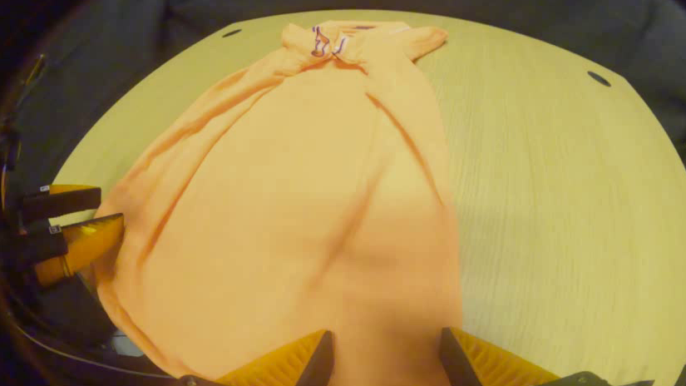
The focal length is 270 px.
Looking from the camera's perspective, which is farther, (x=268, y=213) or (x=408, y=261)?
(x=268, y=213)

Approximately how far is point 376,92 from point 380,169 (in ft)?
0.350

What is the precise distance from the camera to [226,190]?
0.202 m

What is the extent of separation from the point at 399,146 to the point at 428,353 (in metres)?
0.167

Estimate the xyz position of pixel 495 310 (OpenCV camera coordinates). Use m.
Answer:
(0.089, 0.078, 0.124)

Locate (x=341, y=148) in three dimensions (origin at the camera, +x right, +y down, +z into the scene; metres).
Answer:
(-0.002, -0.040, 0.211)

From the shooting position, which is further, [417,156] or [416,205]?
[417,156]

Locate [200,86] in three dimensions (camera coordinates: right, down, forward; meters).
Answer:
(-0.225, -0.189, 0.339)

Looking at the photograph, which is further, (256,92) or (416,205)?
(256,92)

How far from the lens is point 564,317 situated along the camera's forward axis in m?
0.108

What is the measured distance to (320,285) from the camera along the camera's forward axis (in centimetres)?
15.1

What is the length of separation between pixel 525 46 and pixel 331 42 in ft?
1.236

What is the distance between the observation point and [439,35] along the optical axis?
0.319 metres

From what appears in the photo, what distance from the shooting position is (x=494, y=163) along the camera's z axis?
0.185 meters

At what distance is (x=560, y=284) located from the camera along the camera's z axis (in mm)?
122

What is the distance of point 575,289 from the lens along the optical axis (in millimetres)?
117

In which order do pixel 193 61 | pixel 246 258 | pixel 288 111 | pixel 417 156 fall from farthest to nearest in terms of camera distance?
pixel 193 61 → pixel 288 111 → pixel 417 156 → pixel 246 258

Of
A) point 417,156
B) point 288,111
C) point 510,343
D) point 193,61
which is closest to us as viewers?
point 510,343

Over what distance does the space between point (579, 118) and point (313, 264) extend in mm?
335

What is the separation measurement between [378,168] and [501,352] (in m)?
0.156

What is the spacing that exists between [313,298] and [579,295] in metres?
0.180

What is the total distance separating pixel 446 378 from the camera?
0.349 feet

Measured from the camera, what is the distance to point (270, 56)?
32.2cm
